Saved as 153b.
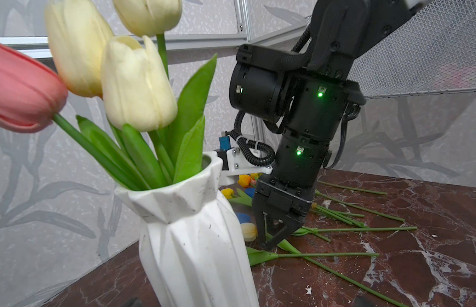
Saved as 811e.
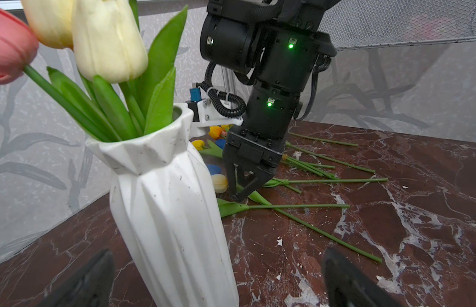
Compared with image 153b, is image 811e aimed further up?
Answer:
no
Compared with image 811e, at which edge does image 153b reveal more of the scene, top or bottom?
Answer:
top
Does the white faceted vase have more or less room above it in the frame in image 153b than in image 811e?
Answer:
more
